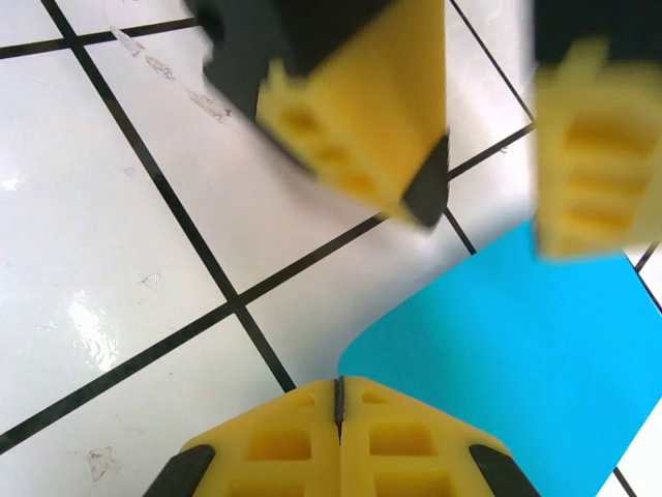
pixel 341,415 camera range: 7 centimeters
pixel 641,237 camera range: 7 centimeters
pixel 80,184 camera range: 12 centimeters
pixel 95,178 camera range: 12 centimeters
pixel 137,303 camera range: 12 centimeters
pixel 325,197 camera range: 15 centimeters
